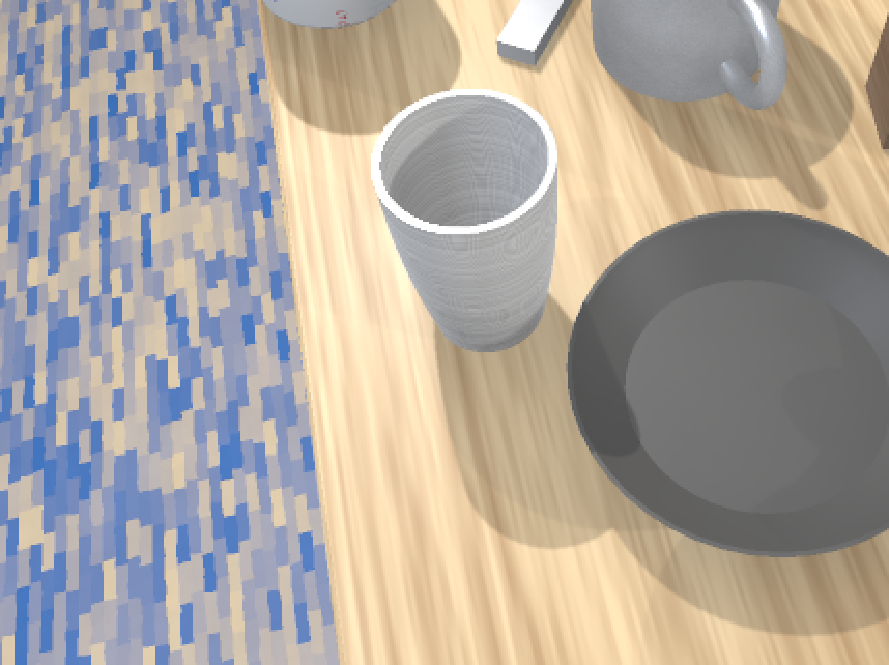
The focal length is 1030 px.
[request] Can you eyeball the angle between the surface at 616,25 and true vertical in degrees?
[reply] ~2°
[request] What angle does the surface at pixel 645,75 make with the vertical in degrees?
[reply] ~2°
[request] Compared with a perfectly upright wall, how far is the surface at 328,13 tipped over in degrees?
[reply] ~0°
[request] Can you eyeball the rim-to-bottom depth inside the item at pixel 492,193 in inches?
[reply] ~3.2 inches
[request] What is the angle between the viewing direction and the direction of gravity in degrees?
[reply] ~31°
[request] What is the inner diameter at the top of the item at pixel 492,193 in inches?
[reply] ~2.1 inches
